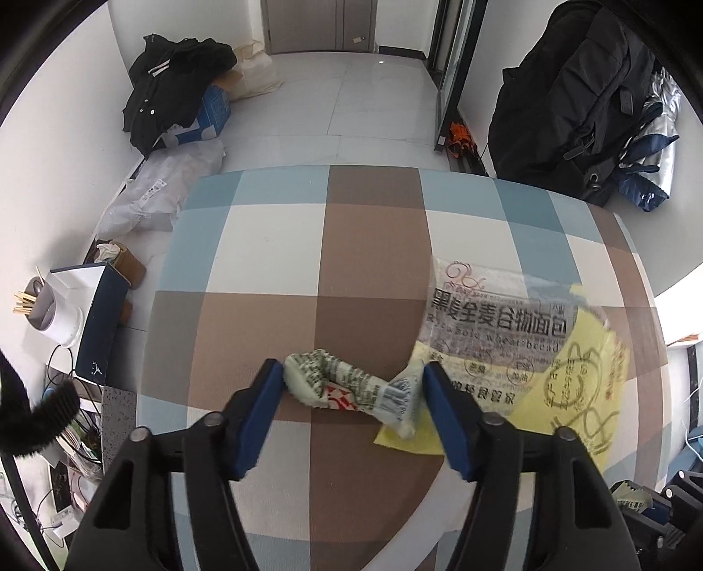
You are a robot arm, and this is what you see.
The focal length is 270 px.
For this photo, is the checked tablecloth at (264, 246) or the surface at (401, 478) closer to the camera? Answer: The surface at (401, 478) is in front.
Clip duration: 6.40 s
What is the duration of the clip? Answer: The clip duration is 6.40 s.
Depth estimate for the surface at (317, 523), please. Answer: It's roughly 0.09 m from the lens.
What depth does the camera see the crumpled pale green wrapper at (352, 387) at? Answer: I'd say 0.10 m.
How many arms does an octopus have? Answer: Eight arms
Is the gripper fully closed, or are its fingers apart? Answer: Fingers apart, partly open
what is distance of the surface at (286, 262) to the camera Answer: That's 0.15 m.
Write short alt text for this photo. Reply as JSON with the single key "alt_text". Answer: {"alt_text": "A gripper with blue fingertips holds a crumpled wrapper over a table with a checked cloth, next to a printed plastic bag."}
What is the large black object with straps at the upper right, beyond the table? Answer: It is a black backpack.
